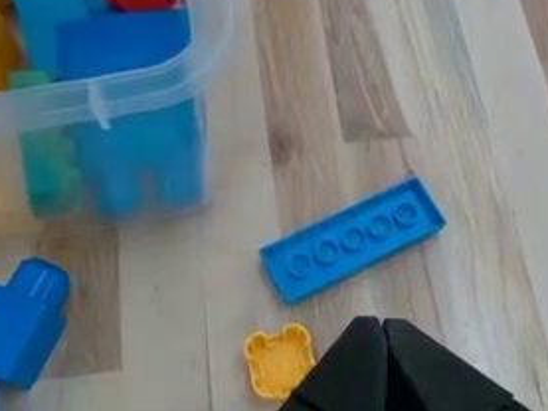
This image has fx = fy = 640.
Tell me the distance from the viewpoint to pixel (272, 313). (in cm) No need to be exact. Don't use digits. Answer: Thirty-four centimetres
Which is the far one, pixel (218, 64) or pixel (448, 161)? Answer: Pixel (448, 161)
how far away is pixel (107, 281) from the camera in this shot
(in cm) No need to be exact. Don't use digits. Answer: Thirty-five centimetres
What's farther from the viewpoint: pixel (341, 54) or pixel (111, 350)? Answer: Pixel (341, 54)
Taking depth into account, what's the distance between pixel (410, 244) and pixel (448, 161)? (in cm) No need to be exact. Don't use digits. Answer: Six centimetres
